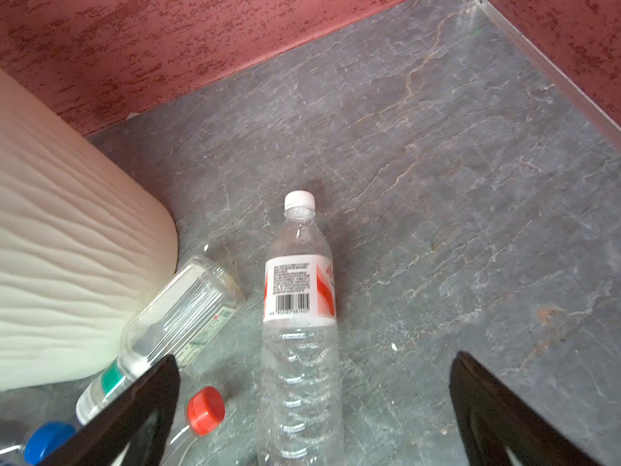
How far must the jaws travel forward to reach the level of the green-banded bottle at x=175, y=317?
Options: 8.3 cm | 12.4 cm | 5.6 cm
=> 12.4 cm
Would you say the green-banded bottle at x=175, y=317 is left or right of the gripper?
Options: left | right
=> left
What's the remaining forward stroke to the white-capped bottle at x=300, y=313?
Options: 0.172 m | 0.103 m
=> 0.103 m
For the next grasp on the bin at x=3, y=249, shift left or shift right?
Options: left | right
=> left
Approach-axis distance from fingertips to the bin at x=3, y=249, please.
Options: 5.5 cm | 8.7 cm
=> 8.7 cm
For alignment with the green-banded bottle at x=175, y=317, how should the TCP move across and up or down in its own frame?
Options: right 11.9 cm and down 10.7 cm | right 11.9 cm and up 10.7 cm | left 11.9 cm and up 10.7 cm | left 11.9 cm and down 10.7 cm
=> left 11.9 cm and down 10.7 cm
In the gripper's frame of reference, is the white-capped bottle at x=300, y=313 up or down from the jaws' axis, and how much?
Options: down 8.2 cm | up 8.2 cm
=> down 8.2 cm
